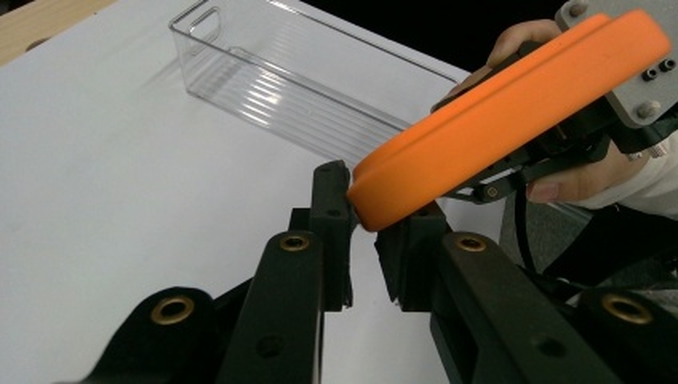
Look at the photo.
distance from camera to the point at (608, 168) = 18.5cm
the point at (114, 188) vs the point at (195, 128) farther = The point at (195, 128)
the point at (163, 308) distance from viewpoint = 6.0cm
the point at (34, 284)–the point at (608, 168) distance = 36.7cm
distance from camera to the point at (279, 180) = 32.2cm
